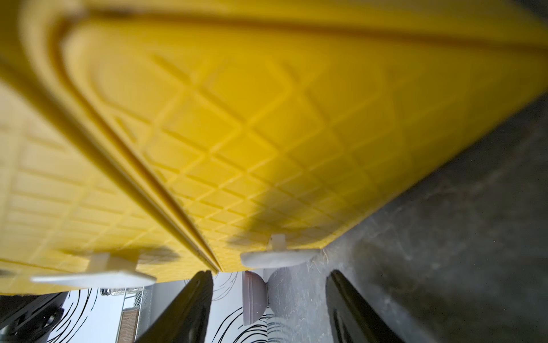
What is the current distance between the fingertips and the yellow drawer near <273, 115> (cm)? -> 8.3 cm.
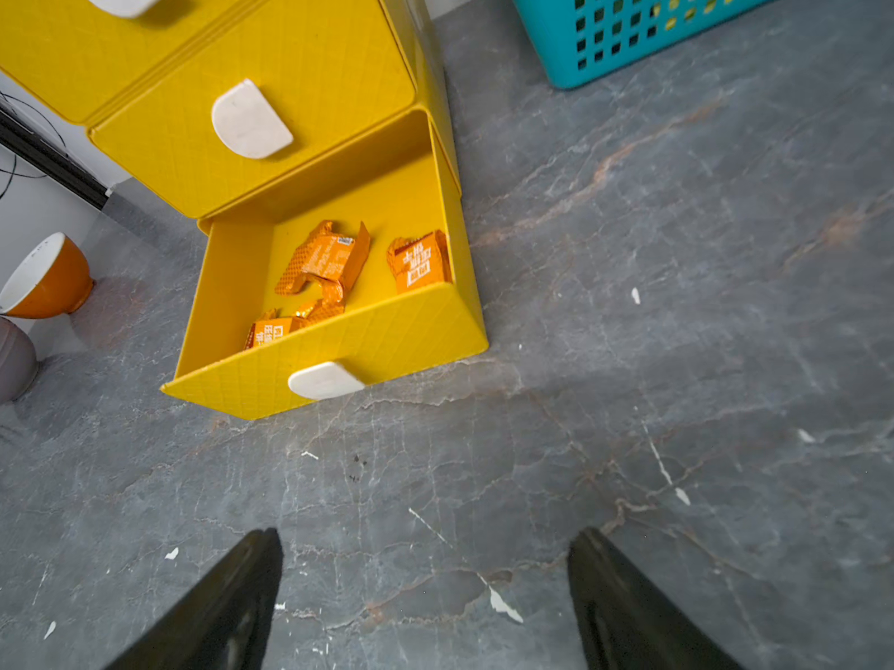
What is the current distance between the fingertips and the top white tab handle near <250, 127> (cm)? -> 21.8 cm.
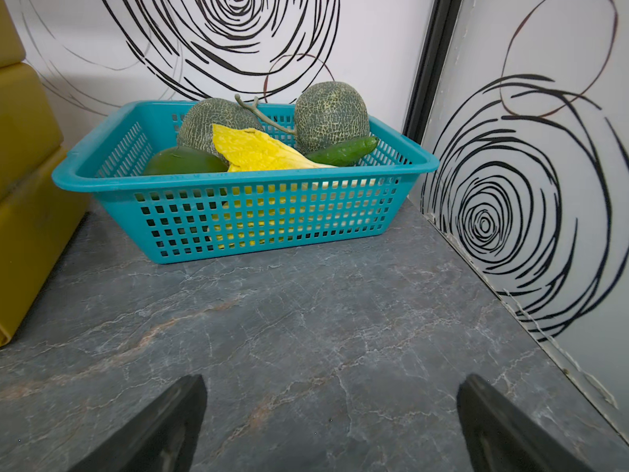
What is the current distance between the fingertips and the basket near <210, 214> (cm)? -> 20.3 cm.
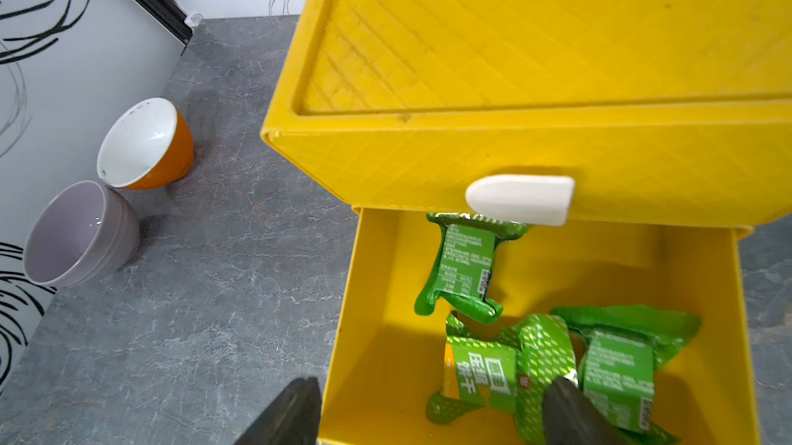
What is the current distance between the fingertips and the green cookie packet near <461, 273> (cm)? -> 11.9 cm.
